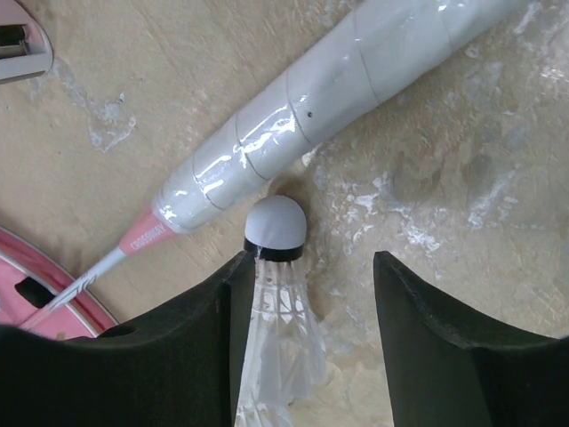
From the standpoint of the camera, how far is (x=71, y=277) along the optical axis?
26.3 centimetres

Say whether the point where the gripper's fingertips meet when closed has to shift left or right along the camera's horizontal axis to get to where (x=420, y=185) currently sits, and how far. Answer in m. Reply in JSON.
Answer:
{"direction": "right", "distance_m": 0.043}

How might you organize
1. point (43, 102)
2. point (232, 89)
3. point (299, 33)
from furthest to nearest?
point (43, 102), point (232, 89), point (299, 33)

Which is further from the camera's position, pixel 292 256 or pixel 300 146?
pixel 292 256

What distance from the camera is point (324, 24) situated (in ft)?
0.437

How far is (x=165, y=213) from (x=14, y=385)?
123 mm

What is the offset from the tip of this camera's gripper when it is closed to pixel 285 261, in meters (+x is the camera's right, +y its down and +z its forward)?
(-0.011, 0.003, 0.019)

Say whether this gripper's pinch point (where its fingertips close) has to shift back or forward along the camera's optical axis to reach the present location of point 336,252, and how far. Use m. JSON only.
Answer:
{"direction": "forward", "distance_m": 0.033}

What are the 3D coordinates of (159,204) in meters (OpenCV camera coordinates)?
(-0.050, -0.004, 0.160)

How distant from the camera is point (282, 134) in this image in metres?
0.123

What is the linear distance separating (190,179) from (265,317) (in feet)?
0.226

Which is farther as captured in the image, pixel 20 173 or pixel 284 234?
pixel 20 173

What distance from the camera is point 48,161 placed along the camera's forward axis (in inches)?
8.52

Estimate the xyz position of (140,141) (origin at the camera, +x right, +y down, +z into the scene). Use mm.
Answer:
(-67, -33, 188)

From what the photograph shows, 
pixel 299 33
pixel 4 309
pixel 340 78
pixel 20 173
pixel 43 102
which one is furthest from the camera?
pixel 4 309

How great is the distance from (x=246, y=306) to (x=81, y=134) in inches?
5.06

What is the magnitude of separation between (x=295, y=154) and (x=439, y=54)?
0.052 metres

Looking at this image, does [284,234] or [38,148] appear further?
[38,148]

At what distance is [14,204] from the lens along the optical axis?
0.246 metres

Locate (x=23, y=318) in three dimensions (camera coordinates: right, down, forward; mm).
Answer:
(-181, 73, 281)

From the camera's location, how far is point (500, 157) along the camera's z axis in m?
0.134

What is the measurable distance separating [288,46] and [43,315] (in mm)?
232

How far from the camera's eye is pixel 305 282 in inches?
7.22

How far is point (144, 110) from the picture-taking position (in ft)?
0.584

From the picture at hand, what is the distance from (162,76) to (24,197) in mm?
134

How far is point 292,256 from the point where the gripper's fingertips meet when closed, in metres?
0.019

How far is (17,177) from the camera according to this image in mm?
232
